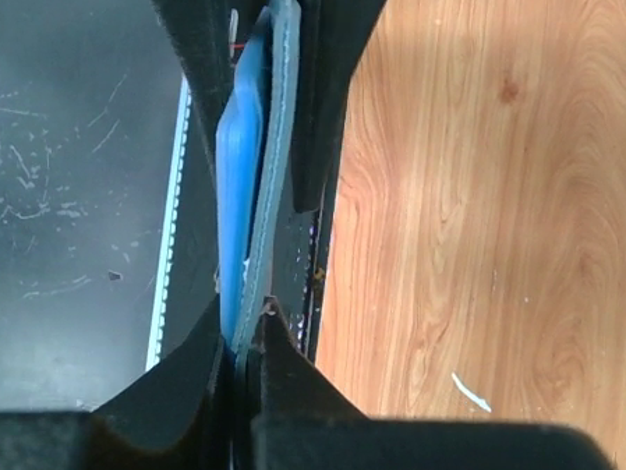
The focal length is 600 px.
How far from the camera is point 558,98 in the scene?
0.416m

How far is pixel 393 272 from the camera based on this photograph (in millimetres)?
435

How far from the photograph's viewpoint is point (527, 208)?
0.414 m

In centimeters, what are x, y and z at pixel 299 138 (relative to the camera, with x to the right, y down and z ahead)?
(-0.3, -2.2, 13.5)

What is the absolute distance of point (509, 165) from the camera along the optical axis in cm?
42.0

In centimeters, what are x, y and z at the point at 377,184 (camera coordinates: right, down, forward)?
(4.6, -3.7, 44.6)

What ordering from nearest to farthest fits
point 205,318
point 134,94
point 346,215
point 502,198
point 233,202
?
point 233,202 → point 205,318 → point 502,198 → point 346,215 → point 134,94

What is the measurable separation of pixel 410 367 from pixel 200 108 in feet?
1.098

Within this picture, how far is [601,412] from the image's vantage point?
38.8 cm

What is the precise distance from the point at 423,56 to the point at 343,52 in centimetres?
34.9

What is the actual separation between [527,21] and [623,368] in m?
0.240

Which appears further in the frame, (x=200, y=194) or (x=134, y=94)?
(x=134, y=94)

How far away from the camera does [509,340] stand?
0.408 meters

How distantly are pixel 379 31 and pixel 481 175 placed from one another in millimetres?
135

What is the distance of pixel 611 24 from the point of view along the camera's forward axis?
411 millimetres

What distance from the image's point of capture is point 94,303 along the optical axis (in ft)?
1.647

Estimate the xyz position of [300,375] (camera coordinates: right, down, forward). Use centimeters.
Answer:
(-0.2, 2.2, 9.3)

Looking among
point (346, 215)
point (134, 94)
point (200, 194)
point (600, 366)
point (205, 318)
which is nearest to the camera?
point (205, 318)

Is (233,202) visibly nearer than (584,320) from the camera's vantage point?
Yes

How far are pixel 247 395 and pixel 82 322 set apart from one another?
0.463 m

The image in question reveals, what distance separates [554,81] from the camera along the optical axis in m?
0.417

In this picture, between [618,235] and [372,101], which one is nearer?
[618,235]

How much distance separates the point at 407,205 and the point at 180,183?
18.6 centimetres
